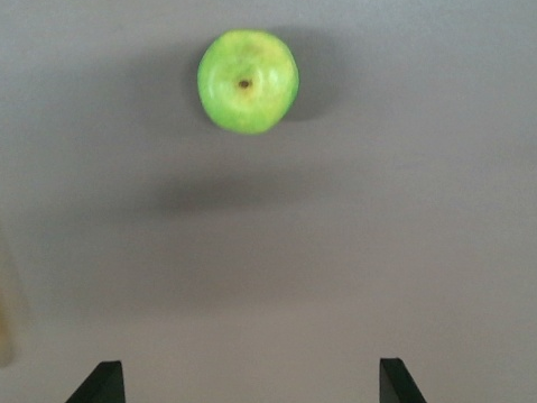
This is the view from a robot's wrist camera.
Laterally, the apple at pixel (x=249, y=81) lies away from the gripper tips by 1.1 centimetres to the left.
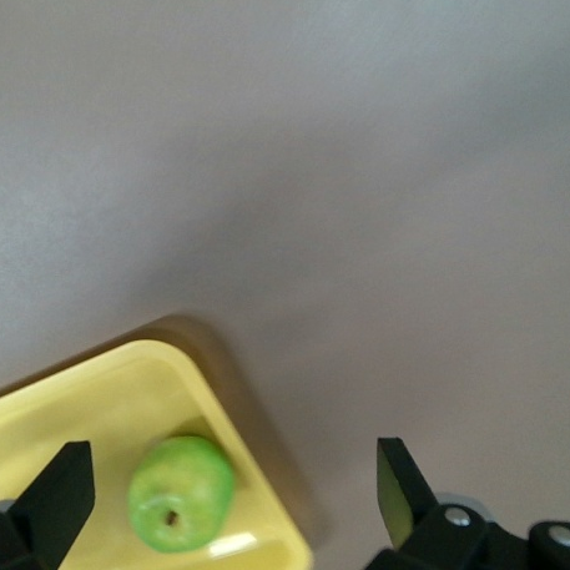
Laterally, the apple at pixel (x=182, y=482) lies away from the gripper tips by 4.9 centimetres to the left.
